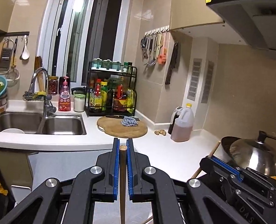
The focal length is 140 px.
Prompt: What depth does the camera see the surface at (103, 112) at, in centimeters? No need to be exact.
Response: 112 cm

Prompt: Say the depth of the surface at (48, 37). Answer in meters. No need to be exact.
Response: 0.95 m

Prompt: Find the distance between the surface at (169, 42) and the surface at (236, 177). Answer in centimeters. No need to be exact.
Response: 88 cm

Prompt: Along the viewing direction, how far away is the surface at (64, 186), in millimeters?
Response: 68 mm

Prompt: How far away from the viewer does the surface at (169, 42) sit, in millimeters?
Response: 829 mm

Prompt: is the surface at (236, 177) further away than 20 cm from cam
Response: no

